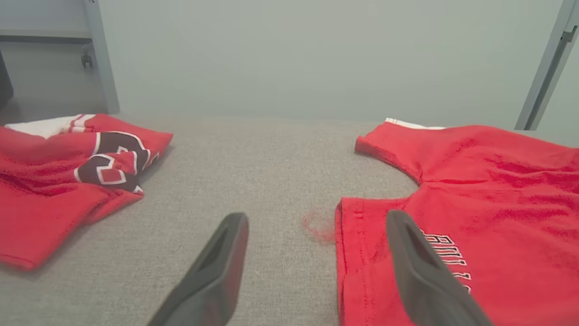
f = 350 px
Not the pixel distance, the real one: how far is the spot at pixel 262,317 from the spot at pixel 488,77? about 80 cm
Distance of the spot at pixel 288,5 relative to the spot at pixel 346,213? about 57 cm
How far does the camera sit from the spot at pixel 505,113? about 82 cm
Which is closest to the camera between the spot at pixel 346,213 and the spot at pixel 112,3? the spot at pixel 346,213
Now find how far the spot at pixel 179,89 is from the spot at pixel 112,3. about 20 cm
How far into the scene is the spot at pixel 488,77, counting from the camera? about 78 cm
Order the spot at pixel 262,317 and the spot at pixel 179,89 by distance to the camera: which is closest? the spot at pixel 262,317
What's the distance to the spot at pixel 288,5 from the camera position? about 72 cm
